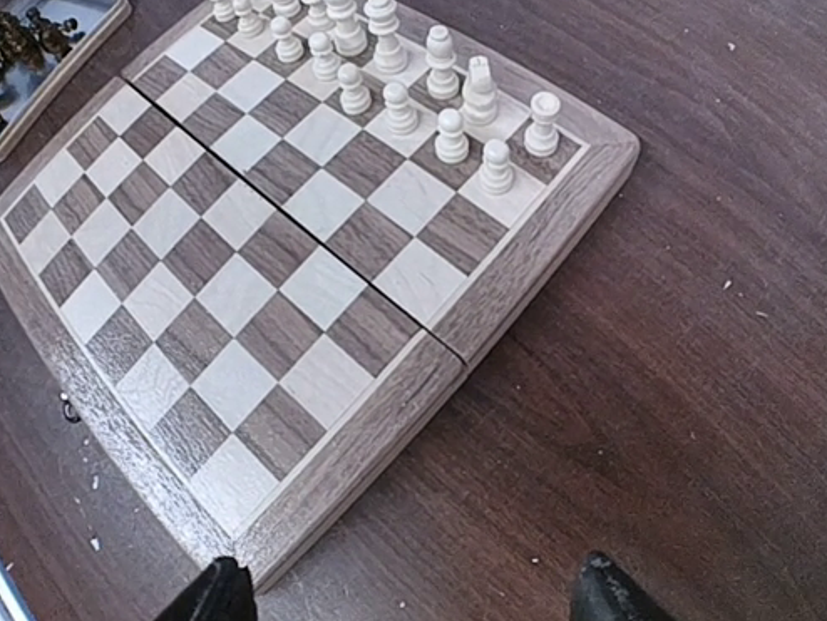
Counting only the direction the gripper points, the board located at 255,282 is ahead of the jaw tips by 171 millimetres.
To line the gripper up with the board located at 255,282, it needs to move 69 millimetres to the left.
